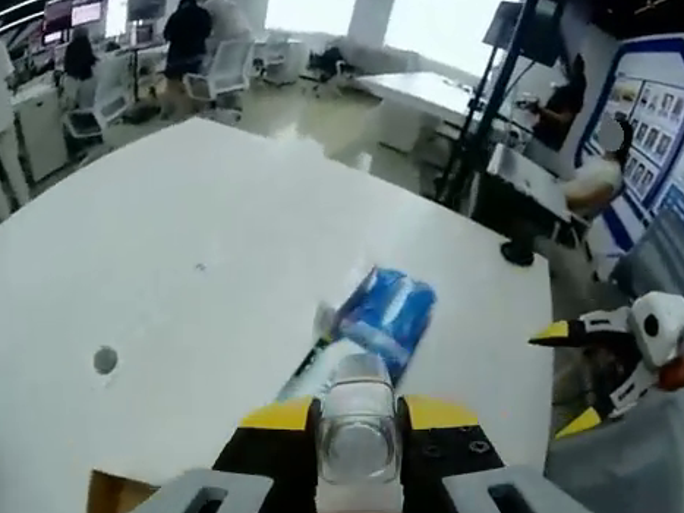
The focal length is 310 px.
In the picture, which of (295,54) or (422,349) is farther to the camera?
(295,54)

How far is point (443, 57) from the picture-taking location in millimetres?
3607

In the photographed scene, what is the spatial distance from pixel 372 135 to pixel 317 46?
2.251 metres

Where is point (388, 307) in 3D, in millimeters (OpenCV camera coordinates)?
(59, 64, 386)

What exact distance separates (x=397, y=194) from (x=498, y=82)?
468 mm

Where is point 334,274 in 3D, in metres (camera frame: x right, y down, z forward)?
(-0.012, 0.029, 0.502)

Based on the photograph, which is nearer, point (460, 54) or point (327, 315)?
point (327, 315)

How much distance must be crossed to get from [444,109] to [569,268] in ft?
4.741

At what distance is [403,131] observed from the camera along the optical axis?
9.377ft

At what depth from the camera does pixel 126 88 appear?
1947 millimetres

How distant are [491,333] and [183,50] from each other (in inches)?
130.18

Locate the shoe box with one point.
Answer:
[112, 504]

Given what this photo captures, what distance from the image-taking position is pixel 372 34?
3.825 metres

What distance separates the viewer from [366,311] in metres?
0.382

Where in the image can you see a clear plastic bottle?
(355,441)

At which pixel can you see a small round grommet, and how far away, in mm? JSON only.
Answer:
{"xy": [104, 359], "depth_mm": 307}

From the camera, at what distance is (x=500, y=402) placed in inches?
14.59

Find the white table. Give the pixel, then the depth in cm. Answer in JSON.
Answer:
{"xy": [161, 290], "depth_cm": 40.9}

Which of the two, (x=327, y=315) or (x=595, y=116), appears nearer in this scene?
(x=327, y=315)

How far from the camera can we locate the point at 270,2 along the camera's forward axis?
3.887 metres

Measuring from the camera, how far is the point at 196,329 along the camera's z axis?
1.245 feet
